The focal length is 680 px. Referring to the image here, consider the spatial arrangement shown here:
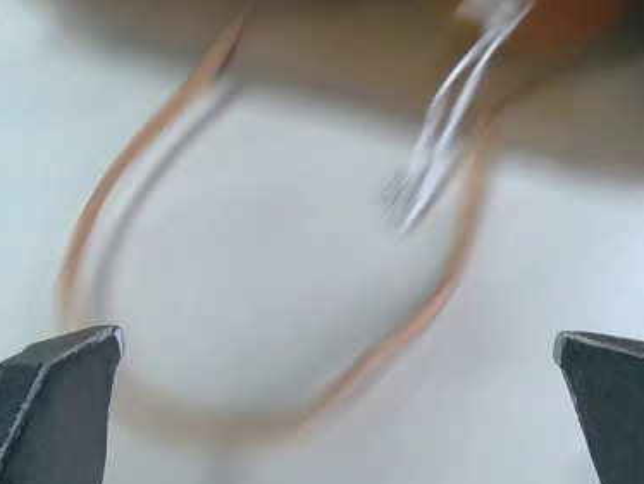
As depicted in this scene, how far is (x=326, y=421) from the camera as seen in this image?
140mm

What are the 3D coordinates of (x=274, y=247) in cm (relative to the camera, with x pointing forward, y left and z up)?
(16.3, 1.1, -0.1)

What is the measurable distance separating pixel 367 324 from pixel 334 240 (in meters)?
0.024

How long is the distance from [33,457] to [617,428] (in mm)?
71

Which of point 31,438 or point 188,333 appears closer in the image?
point 31,438

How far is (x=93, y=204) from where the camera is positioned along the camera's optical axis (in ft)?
0.523

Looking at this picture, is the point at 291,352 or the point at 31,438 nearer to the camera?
the point at 31,438

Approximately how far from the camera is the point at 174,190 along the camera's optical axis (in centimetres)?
16.6

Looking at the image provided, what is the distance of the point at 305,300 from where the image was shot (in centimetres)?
15.7

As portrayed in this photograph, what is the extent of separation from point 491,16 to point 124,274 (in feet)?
0.370

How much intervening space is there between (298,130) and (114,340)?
0.096 metres

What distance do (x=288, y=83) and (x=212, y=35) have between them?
25mm

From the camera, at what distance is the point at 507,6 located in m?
0.178

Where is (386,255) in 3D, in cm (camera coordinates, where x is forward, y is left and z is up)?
(16.7, -1.6, -0.4)

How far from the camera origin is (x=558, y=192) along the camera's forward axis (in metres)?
0.185

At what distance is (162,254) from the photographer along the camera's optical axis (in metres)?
0.156

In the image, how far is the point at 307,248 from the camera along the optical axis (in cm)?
16.4

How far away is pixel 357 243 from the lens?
0.167 m

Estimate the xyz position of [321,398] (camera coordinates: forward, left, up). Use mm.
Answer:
(143, 0, -33)

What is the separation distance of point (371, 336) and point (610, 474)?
7.0 centimetres
